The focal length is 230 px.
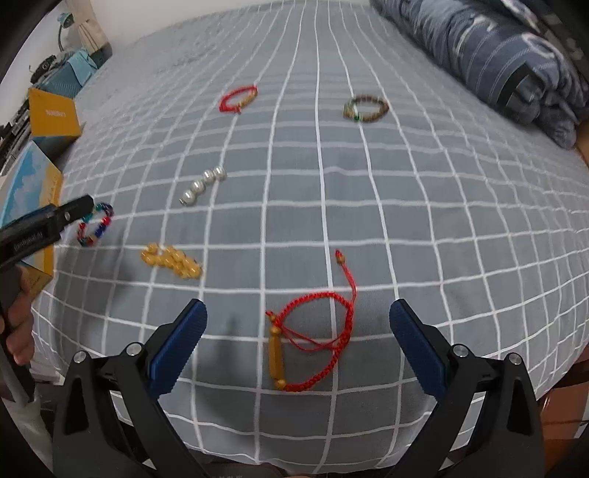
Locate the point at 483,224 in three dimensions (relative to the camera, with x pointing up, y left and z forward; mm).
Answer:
(16, -185, 174)

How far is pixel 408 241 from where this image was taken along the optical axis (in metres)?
0.17

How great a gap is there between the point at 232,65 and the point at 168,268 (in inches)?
17.39

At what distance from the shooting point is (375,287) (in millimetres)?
158

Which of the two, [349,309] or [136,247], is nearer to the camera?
[349,309]

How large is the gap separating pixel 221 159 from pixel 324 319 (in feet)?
0.60

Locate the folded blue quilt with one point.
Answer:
(497, 63)

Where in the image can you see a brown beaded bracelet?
(365, 107)

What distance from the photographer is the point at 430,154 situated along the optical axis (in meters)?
0.21

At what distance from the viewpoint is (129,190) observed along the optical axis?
0.21 meters

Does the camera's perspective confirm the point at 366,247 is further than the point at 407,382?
Yes

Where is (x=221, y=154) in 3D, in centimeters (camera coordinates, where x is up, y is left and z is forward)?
(9.1, 8.4, 21.8)

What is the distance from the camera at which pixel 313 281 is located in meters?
0.16

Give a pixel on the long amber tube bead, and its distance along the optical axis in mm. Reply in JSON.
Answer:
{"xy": [276, 356], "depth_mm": 132}

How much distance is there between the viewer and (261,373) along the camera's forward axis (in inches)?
5.15

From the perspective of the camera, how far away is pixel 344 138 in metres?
0.22

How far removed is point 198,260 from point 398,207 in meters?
0.18

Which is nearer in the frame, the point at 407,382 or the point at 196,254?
the point at 407,382

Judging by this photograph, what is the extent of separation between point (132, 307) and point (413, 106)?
40.9 centimetres

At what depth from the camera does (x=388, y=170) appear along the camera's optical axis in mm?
204
